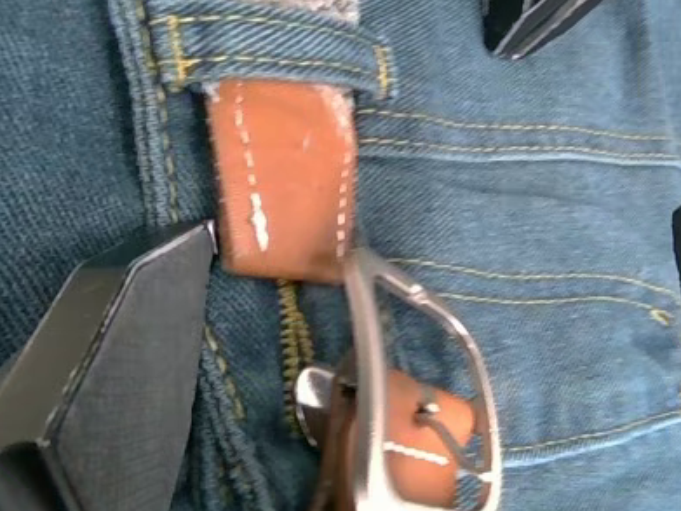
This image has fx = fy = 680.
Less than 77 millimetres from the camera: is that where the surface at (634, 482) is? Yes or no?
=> no
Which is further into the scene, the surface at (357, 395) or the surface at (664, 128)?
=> surface at (664, 128)
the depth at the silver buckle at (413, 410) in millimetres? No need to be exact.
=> 107
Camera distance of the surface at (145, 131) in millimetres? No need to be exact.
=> 102
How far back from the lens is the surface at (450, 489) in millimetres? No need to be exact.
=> 107
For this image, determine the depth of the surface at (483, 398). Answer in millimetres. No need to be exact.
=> 121
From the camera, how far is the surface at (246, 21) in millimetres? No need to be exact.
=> 107
